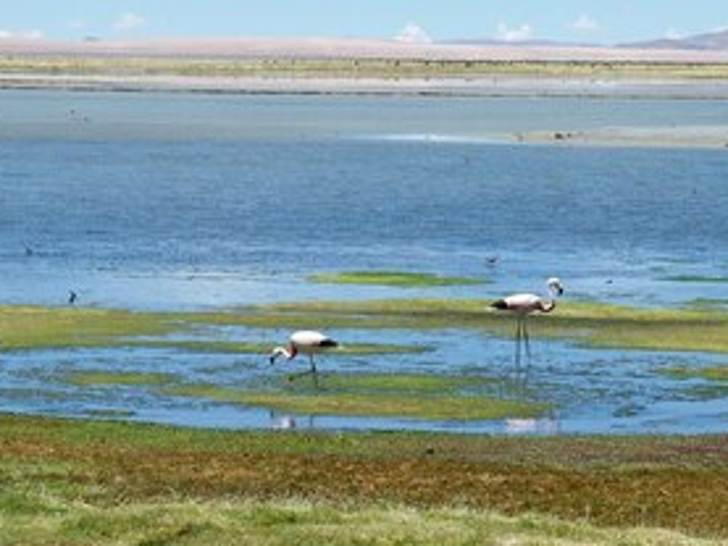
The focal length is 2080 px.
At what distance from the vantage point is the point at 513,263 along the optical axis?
239 ft

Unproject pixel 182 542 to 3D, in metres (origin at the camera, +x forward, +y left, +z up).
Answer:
(25.94, 2.23, -3.33)

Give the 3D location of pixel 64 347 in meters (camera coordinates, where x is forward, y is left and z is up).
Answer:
(51.26, 7.24, -1.82)

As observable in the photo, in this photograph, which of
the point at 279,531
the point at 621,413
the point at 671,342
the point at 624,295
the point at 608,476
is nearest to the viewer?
the point at 279,531

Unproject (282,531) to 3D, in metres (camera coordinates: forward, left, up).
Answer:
(26.39, 1.02, -3.27)

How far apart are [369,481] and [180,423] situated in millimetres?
7797

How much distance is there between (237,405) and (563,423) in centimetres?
701

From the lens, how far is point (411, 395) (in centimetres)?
4388

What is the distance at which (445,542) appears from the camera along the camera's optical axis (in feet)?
84.7

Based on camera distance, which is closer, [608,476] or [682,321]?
[608,476]

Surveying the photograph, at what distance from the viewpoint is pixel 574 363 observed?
48.5m

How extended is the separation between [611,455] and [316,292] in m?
27.7

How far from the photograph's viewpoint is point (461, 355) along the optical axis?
49.5 meters

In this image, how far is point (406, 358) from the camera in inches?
1933

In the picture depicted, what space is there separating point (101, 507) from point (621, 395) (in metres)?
17.2

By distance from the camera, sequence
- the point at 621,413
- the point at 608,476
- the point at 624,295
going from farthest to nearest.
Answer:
the point at 624,295
the point at 621,413
the point at 608,476

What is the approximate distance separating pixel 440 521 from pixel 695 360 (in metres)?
22.0

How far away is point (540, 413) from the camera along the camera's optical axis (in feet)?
137

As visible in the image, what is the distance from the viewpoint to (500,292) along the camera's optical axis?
6318cm

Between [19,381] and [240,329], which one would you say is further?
[240,329]

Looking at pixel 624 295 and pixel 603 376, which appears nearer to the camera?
pixel 603 376

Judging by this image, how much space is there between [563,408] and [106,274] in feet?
99.3

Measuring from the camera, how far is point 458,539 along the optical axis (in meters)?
25.9
